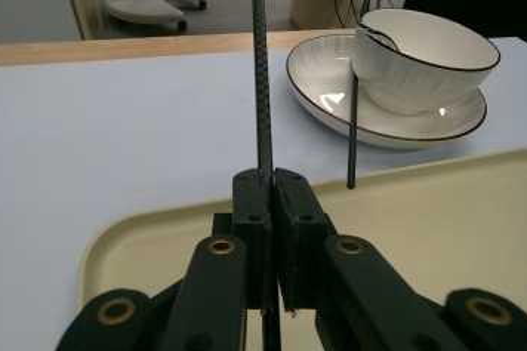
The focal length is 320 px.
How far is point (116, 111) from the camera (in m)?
0.287
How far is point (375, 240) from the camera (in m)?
0.210
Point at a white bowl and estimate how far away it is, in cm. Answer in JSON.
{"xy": [418, 77], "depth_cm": 24.4}
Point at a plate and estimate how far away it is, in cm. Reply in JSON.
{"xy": [320, 58], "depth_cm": 34.7}
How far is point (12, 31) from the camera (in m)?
1.151
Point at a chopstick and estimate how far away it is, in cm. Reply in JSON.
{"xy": [354, 77], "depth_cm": 29.3}
